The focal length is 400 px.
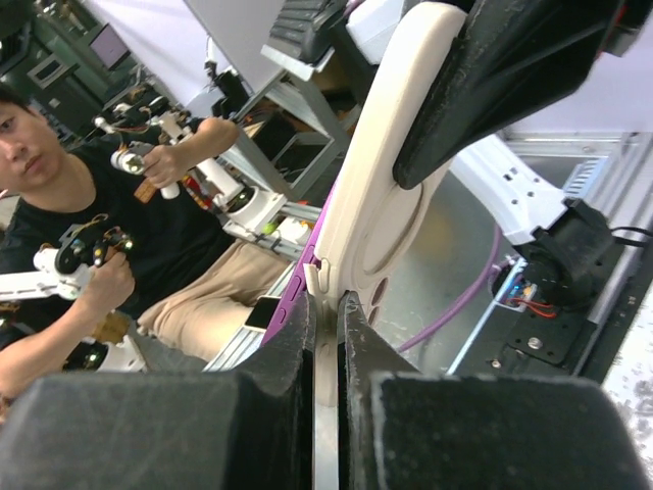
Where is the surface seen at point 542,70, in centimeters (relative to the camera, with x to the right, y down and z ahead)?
(7.4, -6.2, 13.8)

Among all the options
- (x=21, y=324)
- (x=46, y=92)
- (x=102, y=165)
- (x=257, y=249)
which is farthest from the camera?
(x=46, y=92)

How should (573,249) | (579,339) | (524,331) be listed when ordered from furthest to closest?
(524,331), (579,339), (573,249)

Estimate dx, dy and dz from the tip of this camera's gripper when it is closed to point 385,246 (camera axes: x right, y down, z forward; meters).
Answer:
(0.024, -0.020, 0.011)

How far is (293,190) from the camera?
7.766 feet

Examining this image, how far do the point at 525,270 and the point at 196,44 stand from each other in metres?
2.956

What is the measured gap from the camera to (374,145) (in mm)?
117

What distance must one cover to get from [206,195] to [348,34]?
0.737 meters

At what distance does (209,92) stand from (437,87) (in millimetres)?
2944

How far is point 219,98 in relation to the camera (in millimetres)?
2162

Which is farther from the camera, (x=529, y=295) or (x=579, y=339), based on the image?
(x=529, y=295)

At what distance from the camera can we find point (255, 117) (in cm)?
284.8

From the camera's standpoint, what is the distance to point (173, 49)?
2.796 metres

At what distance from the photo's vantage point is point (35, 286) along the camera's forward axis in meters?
0.775

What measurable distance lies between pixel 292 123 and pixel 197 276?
2019 mm

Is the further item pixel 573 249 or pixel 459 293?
pixel 459 293

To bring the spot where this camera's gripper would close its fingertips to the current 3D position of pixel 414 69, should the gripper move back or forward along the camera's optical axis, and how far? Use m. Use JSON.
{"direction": "back", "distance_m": 0.042}

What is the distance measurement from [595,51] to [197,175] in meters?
0.987

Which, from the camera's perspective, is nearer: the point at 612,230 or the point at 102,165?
the point at 612,230

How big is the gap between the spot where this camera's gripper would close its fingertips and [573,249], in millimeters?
371

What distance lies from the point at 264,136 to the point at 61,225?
197.7cm

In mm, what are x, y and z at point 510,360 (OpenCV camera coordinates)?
(227, 141, 501)

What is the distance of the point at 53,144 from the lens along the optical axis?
811mm

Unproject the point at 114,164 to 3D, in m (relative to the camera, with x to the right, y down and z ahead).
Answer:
(-0.481, -0.188, 0.884)

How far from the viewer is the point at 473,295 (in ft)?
1.950

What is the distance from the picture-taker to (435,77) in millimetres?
115

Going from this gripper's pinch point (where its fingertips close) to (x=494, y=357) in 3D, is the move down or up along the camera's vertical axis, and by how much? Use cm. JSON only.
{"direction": "down", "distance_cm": 12.1}
